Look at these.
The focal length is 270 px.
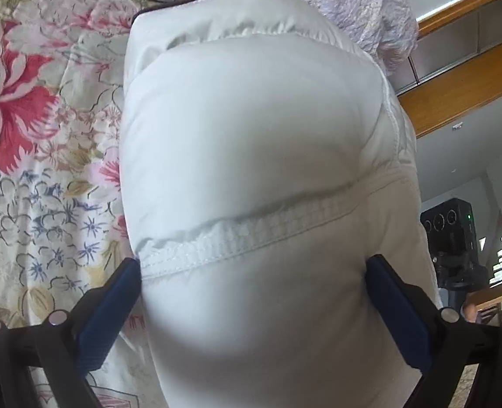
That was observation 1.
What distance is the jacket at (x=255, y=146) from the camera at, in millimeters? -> 96 millimetres
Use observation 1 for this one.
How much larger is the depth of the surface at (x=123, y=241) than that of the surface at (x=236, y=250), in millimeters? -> 36 millimetres
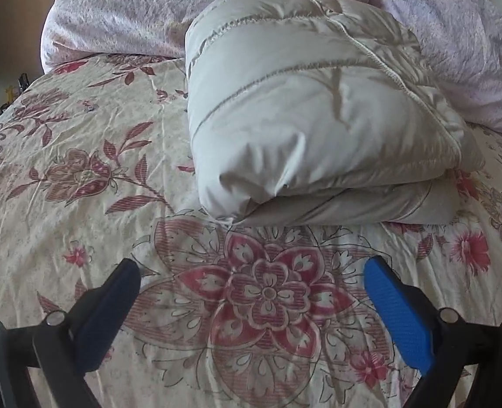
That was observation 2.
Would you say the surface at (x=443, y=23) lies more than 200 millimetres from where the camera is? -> yes
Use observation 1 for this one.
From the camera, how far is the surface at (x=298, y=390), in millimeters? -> 83 millimetres
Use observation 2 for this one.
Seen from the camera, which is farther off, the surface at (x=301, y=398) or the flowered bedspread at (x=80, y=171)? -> the flowered bedspread at (x=80, y=171)
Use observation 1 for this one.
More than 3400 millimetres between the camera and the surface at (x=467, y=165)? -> no
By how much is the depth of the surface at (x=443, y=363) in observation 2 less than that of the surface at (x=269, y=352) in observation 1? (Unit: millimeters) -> 38 millimetres
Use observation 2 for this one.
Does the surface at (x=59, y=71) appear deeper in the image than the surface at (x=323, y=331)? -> yes
